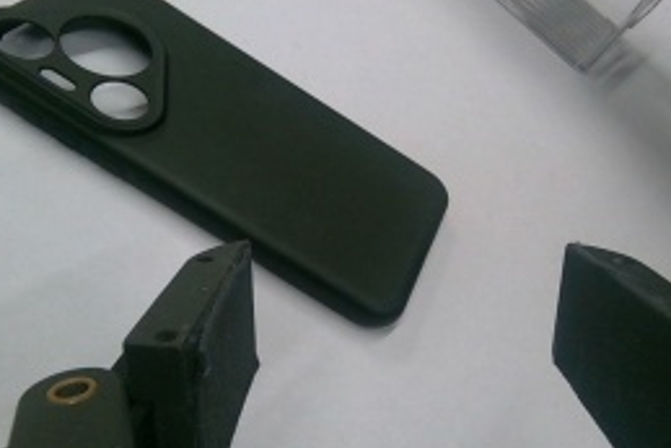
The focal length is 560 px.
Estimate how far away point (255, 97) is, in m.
0.21
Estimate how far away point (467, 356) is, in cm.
20.0
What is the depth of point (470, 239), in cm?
23.1
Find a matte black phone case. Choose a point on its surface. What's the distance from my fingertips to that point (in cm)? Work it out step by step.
Where the fingertips would meet: pixel (400, 287), depth: about 11.2 cm
Matte black phone case: pixel (242, 151), depth: about 19.3 cm
Forward = object depth - fingertip depth = 19.3 - 11.2 = 8.1 cm
Right of the fingertips: about -4.7 cm
Down from the fingertips: about -4.5 cm
Distance = sqrt(forward^2 + right^2 + down^2) = sqrt(8.1^2 + (-4.7)^2 + (-4.5)^2) = 10.4 cm
